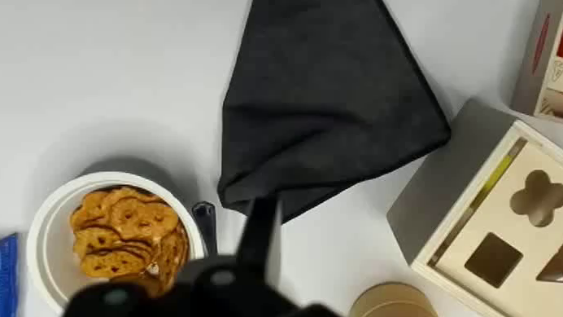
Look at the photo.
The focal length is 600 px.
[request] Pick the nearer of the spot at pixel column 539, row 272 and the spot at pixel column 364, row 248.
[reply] spot at pixel column 539, row 272
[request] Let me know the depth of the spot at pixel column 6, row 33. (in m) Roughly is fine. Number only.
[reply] 0.57
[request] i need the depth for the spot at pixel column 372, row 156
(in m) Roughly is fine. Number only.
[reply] 0.54
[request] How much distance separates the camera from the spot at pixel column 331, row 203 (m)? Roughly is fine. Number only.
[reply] 0.59
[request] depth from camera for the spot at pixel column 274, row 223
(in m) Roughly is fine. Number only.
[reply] 0.14
